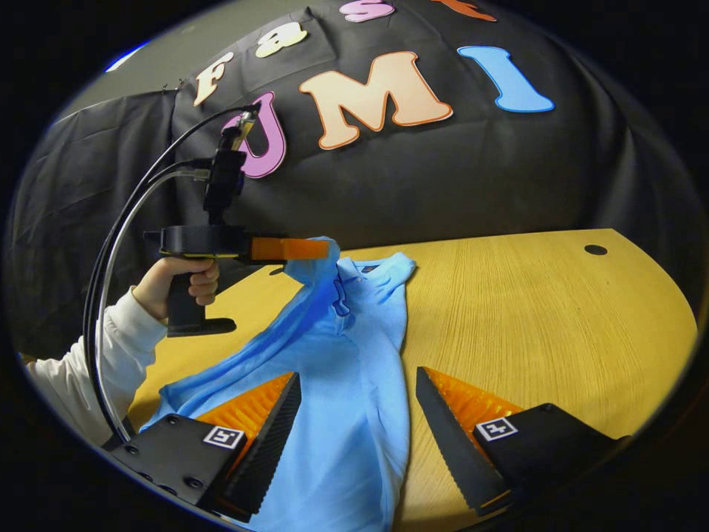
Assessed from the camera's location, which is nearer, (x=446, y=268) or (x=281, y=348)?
(x=281, y=348)

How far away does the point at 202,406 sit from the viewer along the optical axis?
0.670ft

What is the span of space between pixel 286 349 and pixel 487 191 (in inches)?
22.07

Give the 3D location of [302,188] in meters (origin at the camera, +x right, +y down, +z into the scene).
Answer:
(-0.152, -0.256, 0.645)

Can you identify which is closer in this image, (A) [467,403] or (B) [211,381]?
(A) [467,403]

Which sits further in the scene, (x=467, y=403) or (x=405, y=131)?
(x=405, y=131)

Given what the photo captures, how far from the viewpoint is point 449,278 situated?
0.381m

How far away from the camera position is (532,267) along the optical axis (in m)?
0.327

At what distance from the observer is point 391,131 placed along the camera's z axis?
1.601 ft

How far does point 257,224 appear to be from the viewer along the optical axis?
75.9 centimetres

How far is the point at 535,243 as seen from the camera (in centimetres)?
40.8

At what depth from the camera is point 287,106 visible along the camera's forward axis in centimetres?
52.4

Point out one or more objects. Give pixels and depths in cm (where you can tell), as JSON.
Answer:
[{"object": "light blue polo shirt", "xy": [340, 369], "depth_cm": 24.5}, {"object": "yellow wooden table", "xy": [548, 325], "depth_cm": 19.8}, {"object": "white sleeve", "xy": [128, 343]}, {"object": "collar", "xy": [364, 267], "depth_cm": 54.6}]

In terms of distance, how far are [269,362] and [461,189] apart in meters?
0.560

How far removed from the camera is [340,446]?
143mm

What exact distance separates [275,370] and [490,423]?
27.0 centimetres

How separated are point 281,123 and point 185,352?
28.29 inches

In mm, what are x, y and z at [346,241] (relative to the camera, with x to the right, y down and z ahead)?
(-23, -80, 694)
